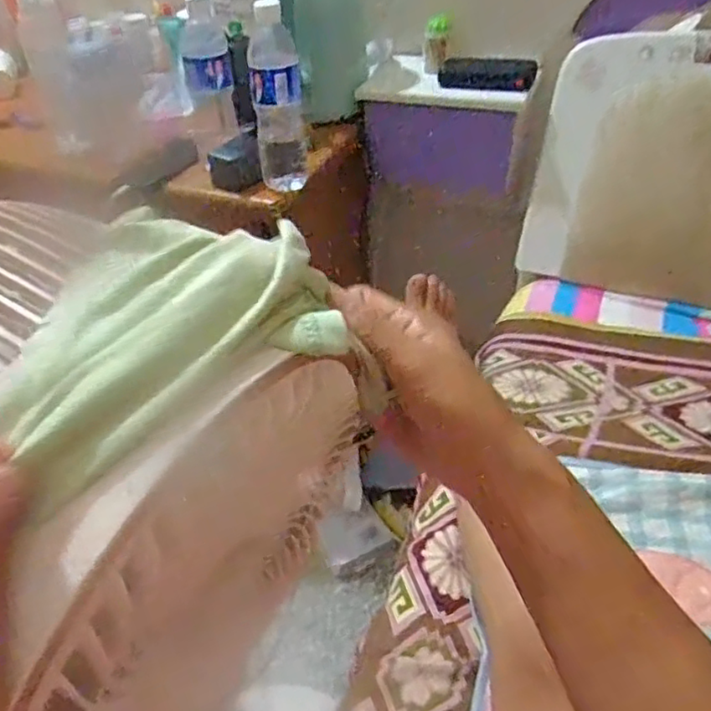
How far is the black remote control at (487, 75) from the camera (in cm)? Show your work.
Edge pixels: (437, 72), (536, 76)
Real size across the line of sight ≈ 14.9 cm
Size in the image = √((536 − 437)² + (76 − 72)²) = 99 px
Focal length ≈ 620 px
Distance = focal length × real size ÷ size in the image = 620 × 14.9 ÷ 99 = 93.3 cm
